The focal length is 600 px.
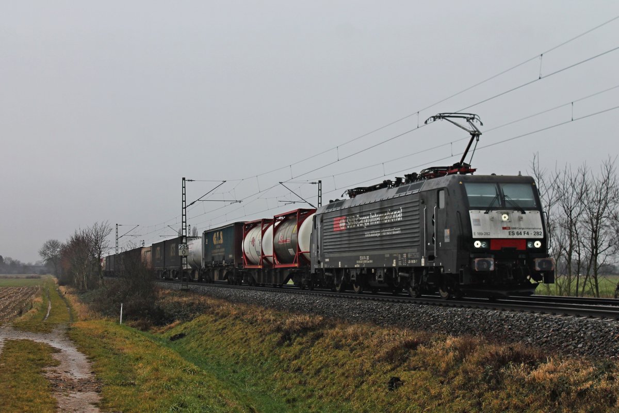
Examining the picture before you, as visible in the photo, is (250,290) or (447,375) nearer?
(447,375)

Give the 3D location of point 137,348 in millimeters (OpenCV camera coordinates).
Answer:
(-5681, 4707, 19781)

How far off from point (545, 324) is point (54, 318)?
3699cm

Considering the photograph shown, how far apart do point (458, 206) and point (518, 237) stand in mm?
1958

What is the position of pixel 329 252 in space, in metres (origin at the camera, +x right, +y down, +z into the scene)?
(0.87, 1.99, 26.03)

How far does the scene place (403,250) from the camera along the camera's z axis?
2017 centimetres

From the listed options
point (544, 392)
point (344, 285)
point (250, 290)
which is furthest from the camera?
point (250, 290)

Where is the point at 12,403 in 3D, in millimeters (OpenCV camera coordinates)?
(-5384, 3572, 10812)

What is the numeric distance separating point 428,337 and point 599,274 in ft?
79.2

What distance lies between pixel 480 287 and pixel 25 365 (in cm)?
1244

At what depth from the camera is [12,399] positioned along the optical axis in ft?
36.7

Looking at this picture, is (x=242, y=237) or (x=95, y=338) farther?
(x=242, y=237)

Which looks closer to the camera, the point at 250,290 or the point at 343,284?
the point at 343,284

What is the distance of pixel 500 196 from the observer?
17.7m

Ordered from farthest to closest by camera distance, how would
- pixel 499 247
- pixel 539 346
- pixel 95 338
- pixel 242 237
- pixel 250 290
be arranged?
pixel 242 237
pixel 250 290
pixel 95 338
pixel 499 247
pixel 539 346

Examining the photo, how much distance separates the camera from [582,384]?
9461 millimetres

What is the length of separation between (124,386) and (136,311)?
22683mm

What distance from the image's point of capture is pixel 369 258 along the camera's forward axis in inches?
883

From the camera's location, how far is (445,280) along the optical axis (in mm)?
18797

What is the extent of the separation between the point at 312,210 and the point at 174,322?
9.89 metres

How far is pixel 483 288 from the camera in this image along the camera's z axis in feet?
57.0

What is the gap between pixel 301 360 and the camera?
1806 cm

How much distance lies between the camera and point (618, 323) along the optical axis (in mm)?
11266
